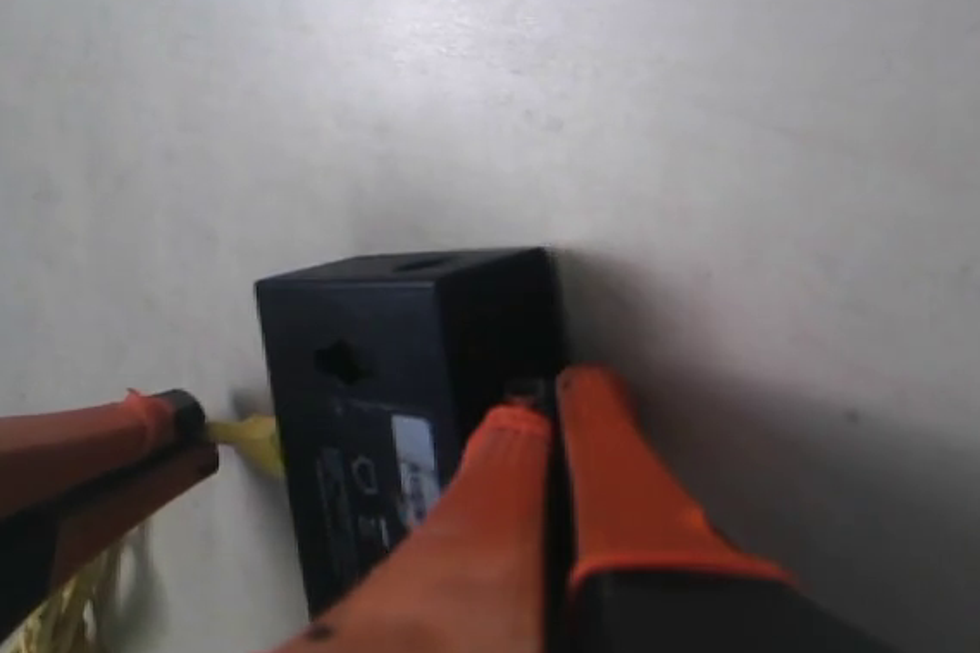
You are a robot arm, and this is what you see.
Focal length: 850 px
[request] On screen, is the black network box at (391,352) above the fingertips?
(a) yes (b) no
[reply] (a) yes
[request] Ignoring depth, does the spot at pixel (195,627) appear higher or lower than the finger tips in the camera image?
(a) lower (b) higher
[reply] (a) lower
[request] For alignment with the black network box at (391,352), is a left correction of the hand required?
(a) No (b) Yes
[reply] (b) Yes
